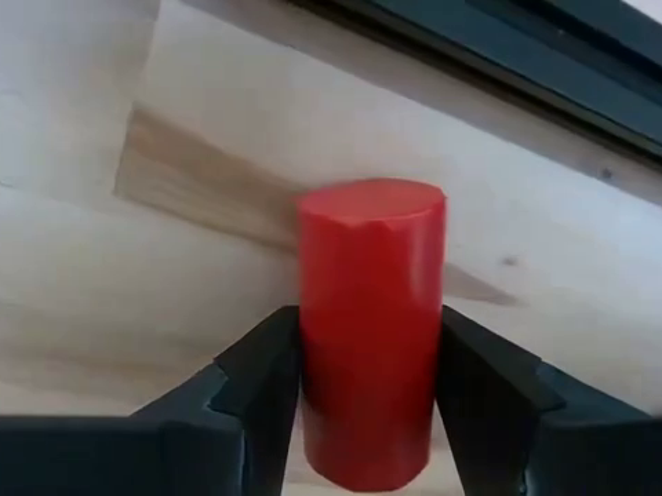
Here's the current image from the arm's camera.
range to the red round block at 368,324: 8.2 cm
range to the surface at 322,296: 8.5 cm
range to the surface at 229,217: 9.4 cm
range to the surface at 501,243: 11.2 cm
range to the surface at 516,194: 10.9 cm
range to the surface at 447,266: 11.0 cm
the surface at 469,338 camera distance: 8.5 cm
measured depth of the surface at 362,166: 9.7 cm
